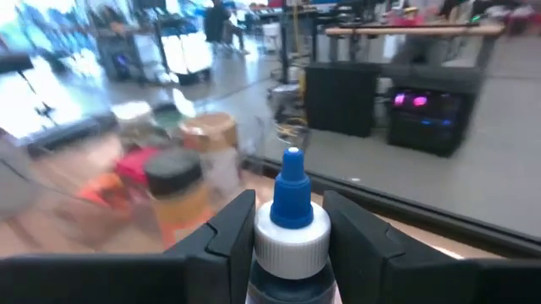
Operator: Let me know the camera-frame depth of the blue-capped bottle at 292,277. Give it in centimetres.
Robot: 8.6cm.
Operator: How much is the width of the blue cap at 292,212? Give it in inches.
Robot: 0.4in.
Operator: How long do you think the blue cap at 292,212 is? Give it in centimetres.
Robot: 2.5cm.
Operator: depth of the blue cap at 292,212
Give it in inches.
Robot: 3.4in.
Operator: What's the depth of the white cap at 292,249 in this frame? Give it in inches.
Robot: 3.3in.
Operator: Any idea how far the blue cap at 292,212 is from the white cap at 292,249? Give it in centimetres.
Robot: 1.1cm.
